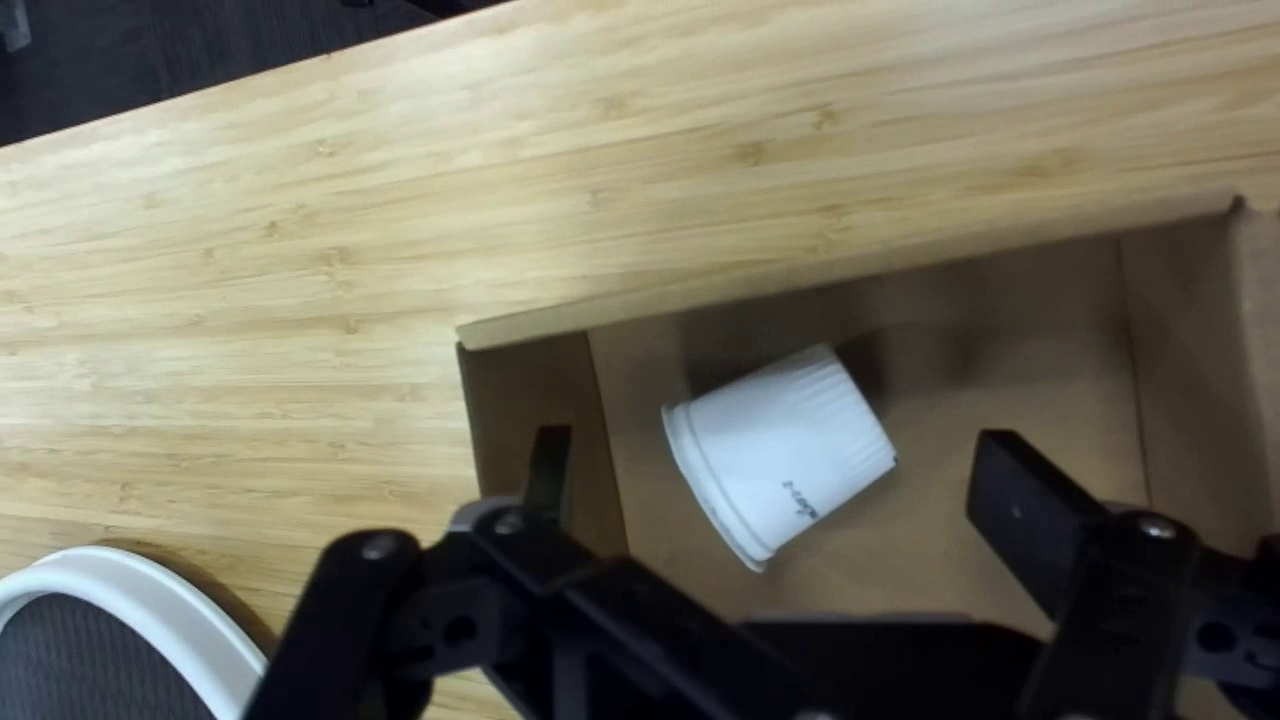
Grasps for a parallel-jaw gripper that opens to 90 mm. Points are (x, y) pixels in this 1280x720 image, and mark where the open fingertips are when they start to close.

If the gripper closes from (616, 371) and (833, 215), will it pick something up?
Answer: No

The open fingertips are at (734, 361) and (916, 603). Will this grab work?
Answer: No

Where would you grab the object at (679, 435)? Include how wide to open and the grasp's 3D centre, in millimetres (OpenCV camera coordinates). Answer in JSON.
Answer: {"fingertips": [[671, 483], [960, 400]], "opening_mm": 84, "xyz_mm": [45, 23, 201]}

